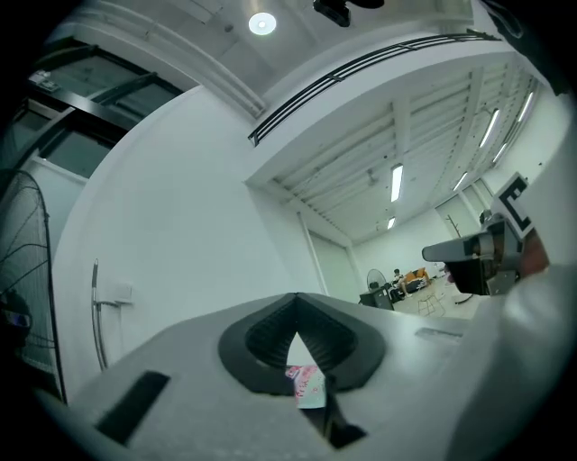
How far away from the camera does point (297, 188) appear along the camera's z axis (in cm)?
209.7

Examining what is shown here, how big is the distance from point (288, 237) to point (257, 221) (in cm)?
50.1

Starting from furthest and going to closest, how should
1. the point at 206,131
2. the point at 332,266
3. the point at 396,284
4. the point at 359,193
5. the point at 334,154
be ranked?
the point at 396,284 → the point at 332,266 → the point at 359,193 → the point at 334,154 → the point at 206,131

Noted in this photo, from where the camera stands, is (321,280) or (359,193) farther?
(359,193)

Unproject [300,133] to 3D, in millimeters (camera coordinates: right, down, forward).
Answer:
(75, -868, 1084)

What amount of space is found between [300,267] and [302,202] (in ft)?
4.128

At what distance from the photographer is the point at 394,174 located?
5.619 feet

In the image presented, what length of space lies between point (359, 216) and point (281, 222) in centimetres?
273.7

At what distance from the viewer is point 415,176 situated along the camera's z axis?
2415 millimetres

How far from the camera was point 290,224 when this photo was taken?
192.2 centimetres

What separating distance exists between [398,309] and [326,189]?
3.866 meters

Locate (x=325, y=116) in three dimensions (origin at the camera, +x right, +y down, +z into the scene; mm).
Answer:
(285, -984, 969)

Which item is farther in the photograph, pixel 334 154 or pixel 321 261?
pixel 321 261

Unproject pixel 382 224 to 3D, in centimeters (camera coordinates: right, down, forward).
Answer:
(335.6, -16.3, 451.4)

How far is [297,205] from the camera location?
2254mm

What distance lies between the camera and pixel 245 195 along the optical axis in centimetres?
134.8

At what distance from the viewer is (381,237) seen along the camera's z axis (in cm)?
504.0

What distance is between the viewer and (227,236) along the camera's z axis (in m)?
0.946

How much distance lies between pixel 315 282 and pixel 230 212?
4.430 ft

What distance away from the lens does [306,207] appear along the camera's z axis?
2511 millimetres

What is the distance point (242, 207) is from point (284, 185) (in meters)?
0.931

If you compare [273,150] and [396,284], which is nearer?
[273,150]

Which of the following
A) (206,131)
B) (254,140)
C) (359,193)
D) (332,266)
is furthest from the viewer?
(332,266)
